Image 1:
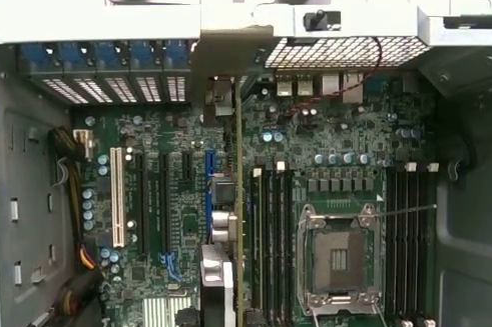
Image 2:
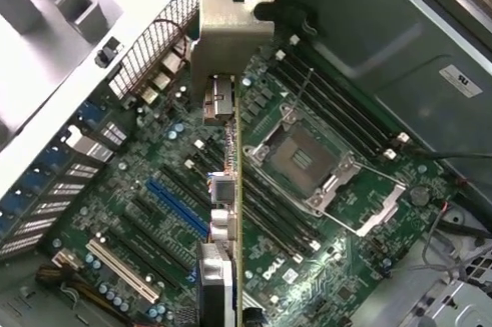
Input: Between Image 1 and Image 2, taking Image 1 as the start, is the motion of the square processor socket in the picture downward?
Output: no
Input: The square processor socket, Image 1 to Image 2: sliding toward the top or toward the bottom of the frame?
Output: toward the top
